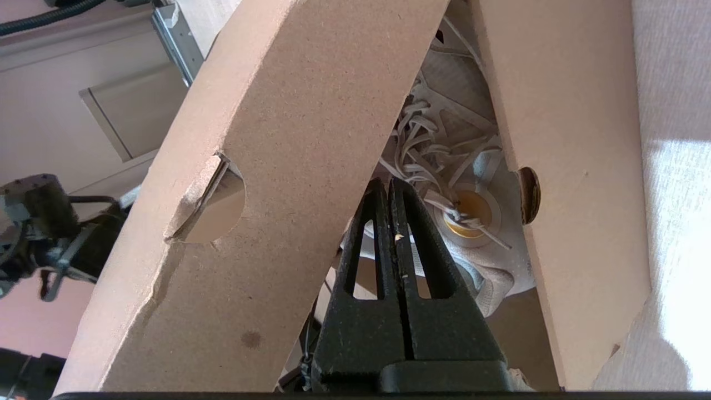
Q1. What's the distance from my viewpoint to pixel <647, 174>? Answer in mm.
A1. 233 millimetres

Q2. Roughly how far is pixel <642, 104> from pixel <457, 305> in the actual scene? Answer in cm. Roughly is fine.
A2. 22 centimetres

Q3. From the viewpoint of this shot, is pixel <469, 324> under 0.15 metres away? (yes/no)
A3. yes

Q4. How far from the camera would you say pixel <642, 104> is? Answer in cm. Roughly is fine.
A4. 21 centimetres

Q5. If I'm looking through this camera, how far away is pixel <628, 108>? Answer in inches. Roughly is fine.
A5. 8 inches

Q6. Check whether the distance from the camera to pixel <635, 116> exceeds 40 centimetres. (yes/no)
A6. no

